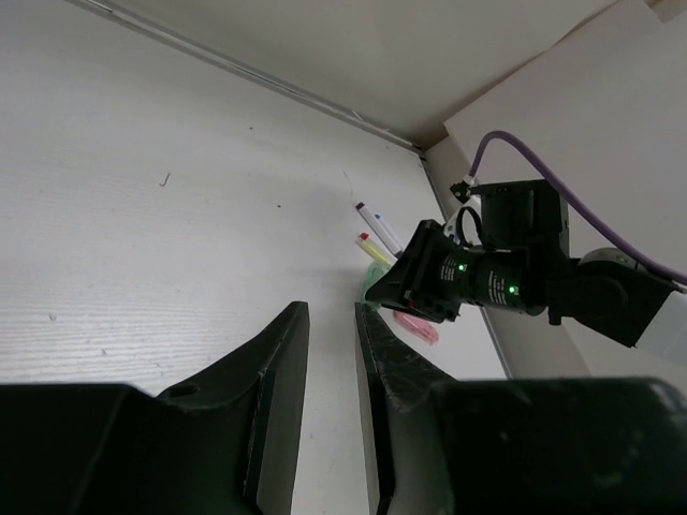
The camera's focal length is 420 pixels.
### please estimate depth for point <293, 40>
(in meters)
0.579

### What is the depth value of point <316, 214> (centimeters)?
54.3

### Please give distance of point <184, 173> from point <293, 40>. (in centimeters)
28.3

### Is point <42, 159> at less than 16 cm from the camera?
No.

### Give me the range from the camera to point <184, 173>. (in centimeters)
42.3

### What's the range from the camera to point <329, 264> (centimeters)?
51.9

